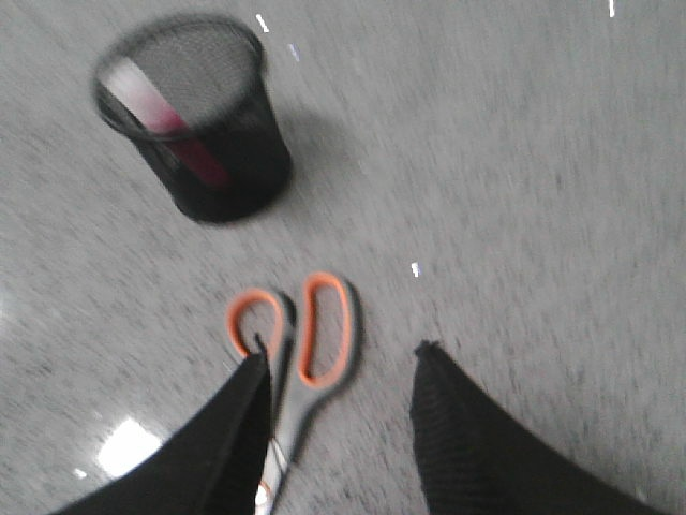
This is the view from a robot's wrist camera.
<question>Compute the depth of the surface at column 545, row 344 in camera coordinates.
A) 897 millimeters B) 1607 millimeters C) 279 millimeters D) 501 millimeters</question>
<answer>C</answer>
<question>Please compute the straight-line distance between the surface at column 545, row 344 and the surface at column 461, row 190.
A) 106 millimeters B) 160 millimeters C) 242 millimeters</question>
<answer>A</answer>
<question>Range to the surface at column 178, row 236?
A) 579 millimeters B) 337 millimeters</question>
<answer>B</answer>
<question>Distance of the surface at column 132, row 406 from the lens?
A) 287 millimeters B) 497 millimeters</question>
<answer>A</answer>
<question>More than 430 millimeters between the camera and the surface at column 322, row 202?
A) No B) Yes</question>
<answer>A</answer>
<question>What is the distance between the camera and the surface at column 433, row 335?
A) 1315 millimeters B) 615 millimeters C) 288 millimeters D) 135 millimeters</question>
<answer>C</answer>
